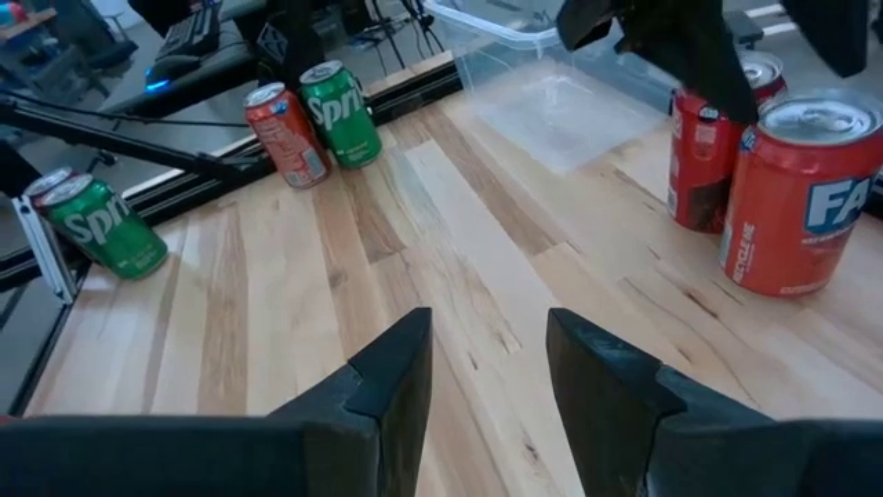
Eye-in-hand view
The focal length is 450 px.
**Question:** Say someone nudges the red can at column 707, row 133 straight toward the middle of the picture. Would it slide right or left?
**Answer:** Left.

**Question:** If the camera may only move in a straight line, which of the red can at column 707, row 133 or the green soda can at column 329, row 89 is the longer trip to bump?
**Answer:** The green soda can.

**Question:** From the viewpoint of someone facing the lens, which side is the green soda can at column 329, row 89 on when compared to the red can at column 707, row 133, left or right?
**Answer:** Right.

